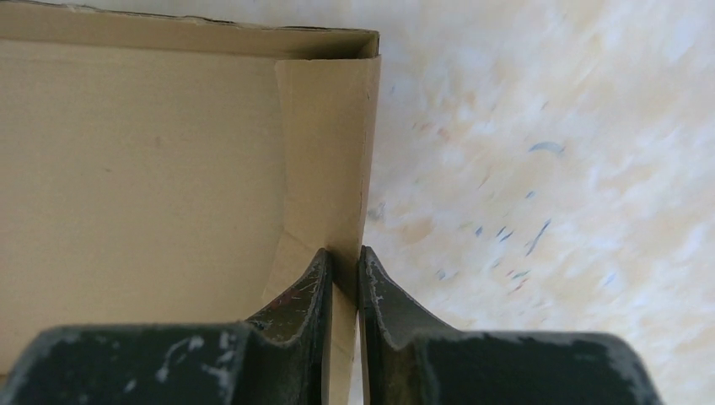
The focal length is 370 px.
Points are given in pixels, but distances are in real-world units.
Q: What's the distance between point column 288, row 323 and point column 498, row 202?
A: around 16.3 centimetres
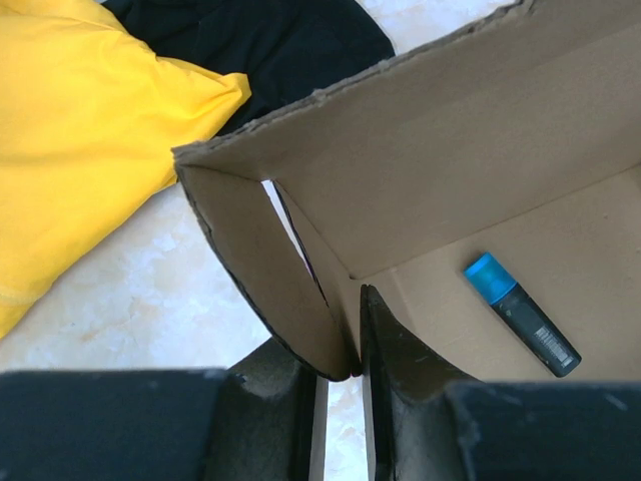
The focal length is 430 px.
Q: What's the distance between point column 194, row 259 and point column 388, row 385?
A: around 32.9 centimetres
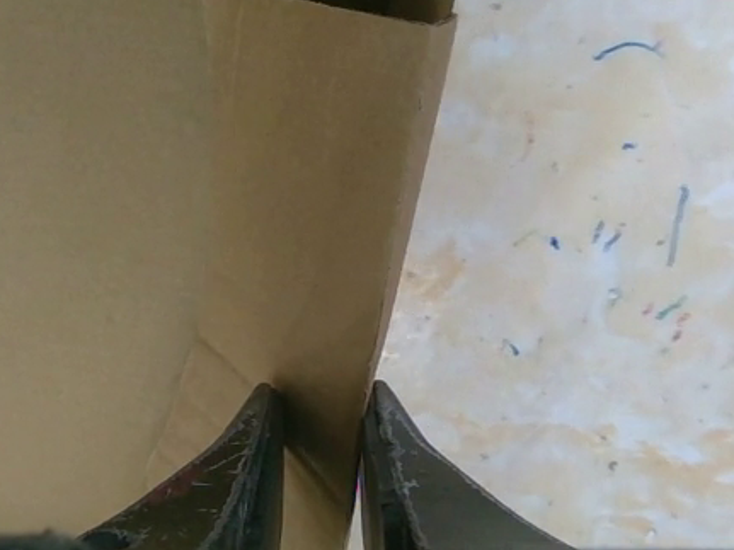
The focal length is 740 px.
Q: What's the distance between point column 617, row 116 and point column 45, row 397?
A: around 18.2 centimetres
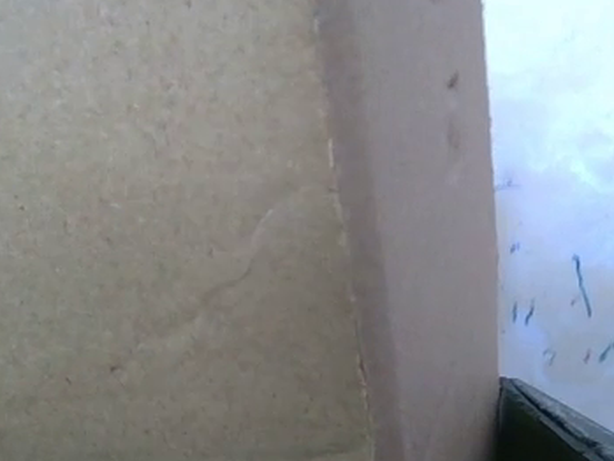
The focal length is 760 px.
Q: What's the distance between point column 238, row 247 and point column 358, row 373?
A: around 1.7 centimetres
